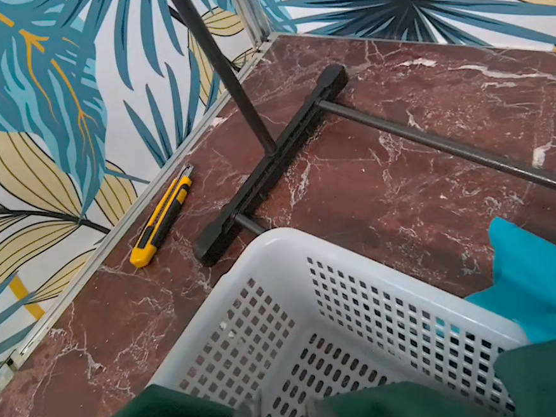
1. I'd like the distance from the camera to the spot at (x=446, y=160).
489 millimetres
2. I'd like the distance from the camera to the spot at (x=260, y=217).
547 millimetres
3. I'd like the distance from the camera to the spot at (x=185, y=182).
619 millimetres
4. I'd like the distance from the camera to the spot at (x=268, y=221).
539 millimetres
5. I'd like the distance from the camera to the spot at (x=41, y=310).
669 millimetres
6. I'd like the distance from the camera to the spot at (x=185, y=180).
620 millimetres
